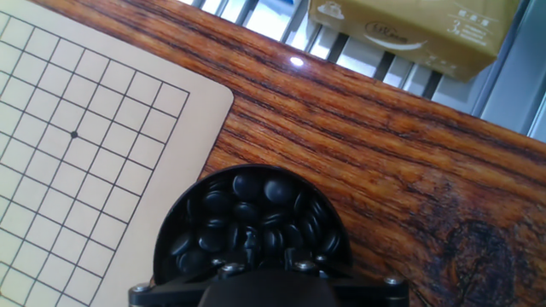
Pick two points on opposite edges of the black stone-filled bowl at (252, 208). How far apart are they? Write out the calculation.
Physical span ~ 11.5 cm
Opposite edges: (160, 228), (334, 211)
Span in the image = sqrt((334 - 160)**2 + (228 - 211)**2) = 175 px
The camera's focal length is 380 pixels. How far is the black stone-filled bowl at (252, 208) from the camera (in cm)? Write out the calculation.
Distance = focal length * physical span / span in the image = 380 * 11.5 / 175 = 25.0 cm
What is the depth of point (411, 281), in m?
0.288
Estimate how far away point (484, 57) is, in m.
0.256
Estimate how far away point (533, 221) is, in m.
0.288
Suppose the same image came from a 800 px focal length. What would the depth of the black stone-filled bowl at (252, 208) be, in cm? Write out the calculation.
Distance = focal length * physical span / span in the image = 800 * 11.5 / 175 = 52.6 cm
